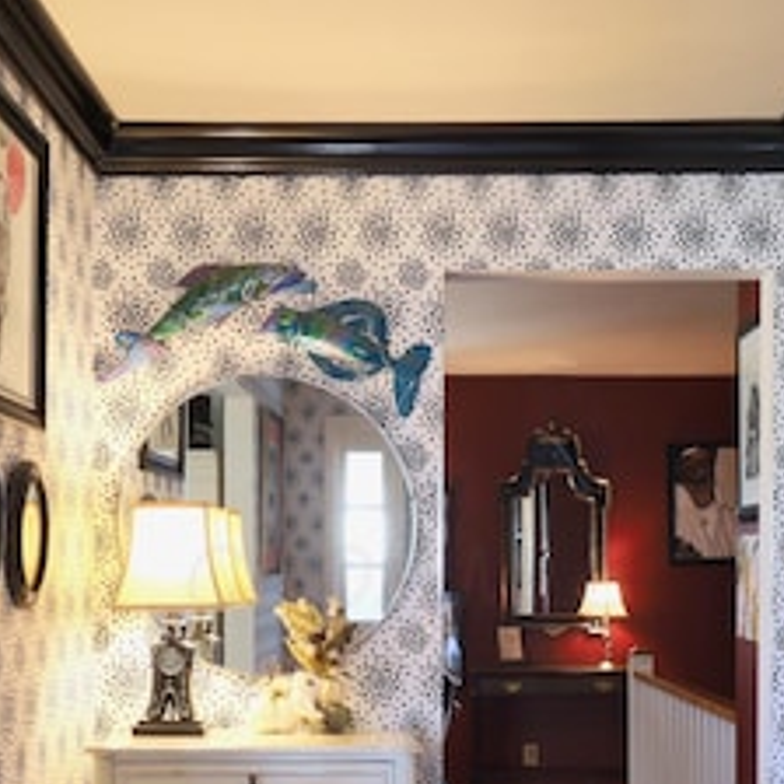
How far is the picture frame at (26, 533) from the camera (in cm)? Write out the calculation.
Edge pixels: (26, 459), (26, 604)
Real size ≈ 31.4 cm
Size in the image = 604 - 459 = 145 px
Focal length ≈ 1340 px
Distance = focal length × real size / size in the image = 1340 × 31.4 / 145 = 290.2 cm
